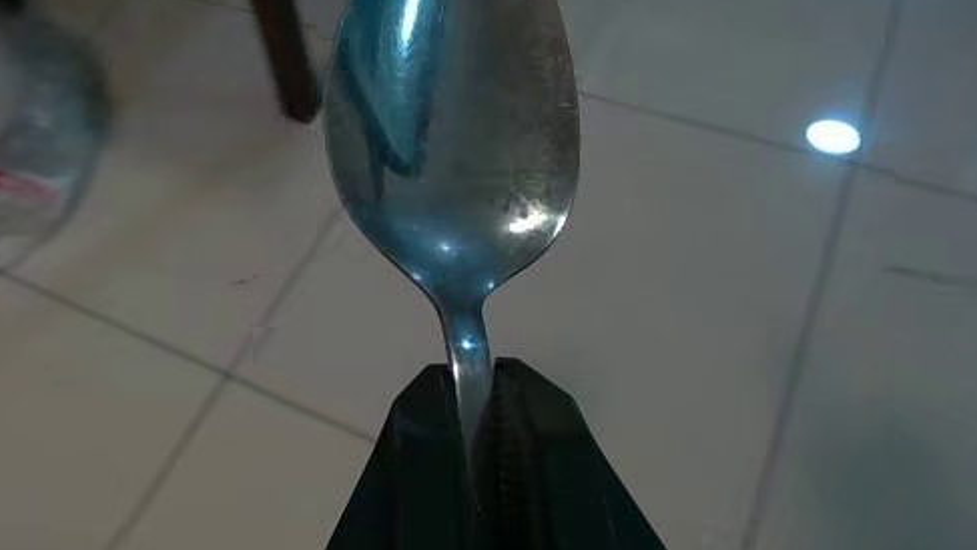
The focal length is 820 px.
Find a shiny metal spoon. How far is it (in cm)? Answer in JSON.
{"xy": [450, 105], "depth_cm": 12.3}
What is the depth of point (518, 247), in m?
0.124
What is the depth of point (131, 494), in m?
0.874
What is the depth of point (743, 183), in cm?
97.1
